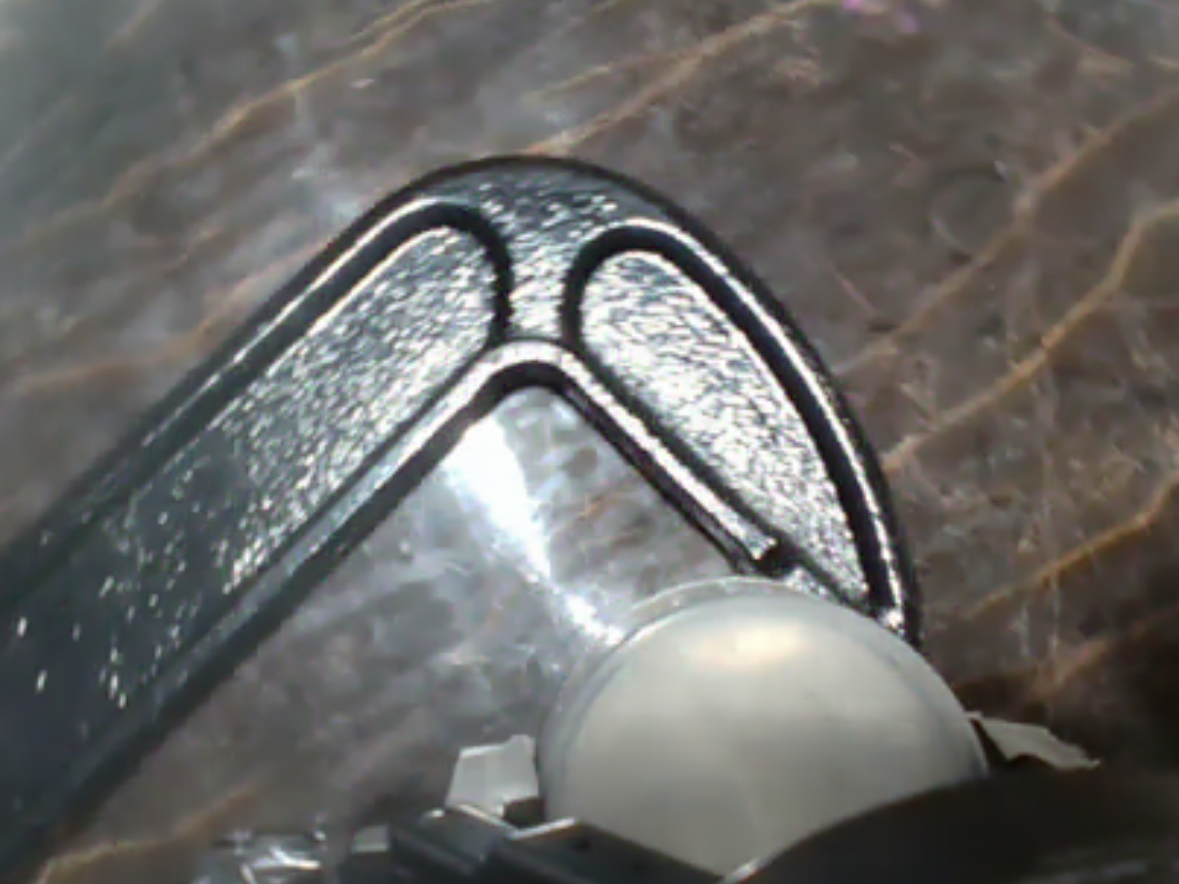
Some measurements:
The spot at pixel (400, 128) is 0 mm above the tabletop.
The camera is 271 mm above the tabletop.
